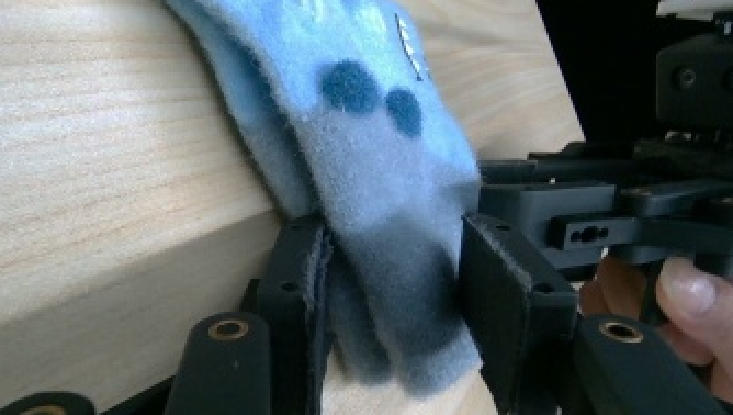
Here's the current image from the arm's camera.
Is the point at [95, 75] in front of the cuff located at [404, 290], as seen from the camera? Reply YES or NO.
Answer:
YES.
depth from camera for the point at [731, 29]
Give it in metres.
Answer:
About 0.177 metres.
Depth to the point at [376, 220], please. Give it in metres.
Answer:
About 0.104 metres.
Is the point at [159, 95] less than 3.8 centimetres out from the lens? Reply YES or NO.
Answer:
NO.
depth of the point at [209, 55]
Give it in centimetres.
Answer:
About 10.0 centimetres.
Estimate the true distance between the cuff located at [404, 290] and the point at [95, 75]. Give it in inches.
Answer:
About 2.9 inches.
